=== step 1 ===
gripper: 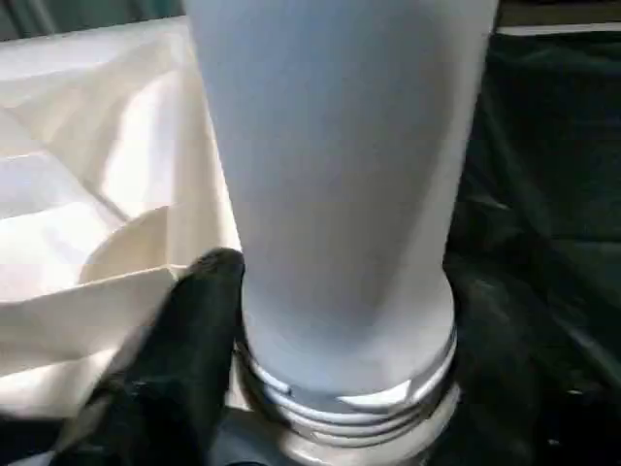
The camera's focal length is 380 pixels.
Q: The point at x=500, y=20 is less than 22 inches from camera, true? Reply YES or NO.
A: NO
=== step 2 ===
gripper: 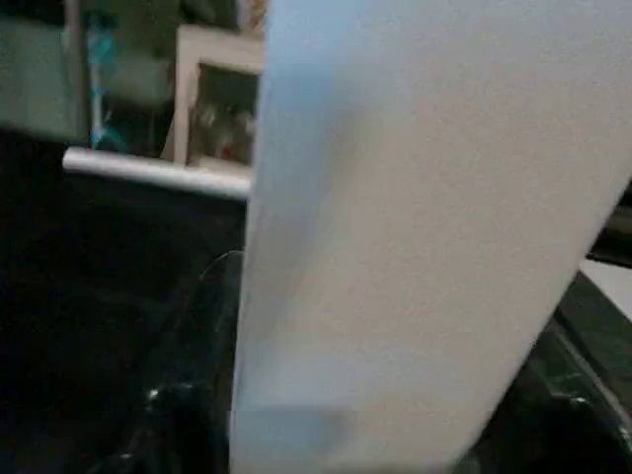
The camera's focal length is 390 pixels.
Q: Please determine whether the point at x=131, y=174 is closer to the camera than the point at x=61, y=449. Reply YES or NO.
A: NO
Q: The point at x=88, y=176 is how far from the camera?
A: about 22.9 inches
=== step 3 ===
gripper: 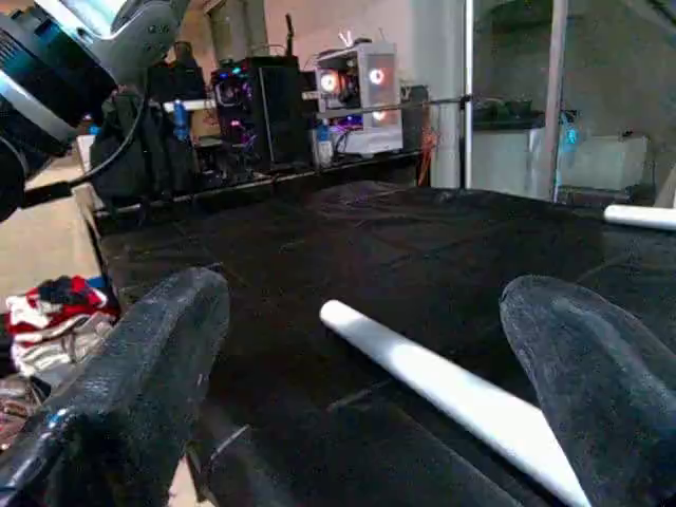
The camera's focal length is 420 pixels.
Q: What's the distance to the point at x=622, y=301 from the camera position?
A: about 15.9 inches
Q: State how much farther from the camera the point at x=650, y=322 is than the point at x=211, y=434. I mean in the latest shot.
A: about 3.1 inches
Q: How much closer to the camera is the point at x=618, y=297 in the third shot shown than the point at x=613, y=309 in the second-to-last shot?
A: 5.1 inches
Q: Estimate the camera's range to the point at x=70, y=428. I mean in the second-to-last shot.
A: about 9.9 inches
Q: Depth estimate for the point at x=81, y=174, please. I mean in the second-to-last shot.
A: about 22.9 inches
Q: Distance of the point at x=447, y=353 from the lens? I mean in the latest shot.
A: about 13.7 inches
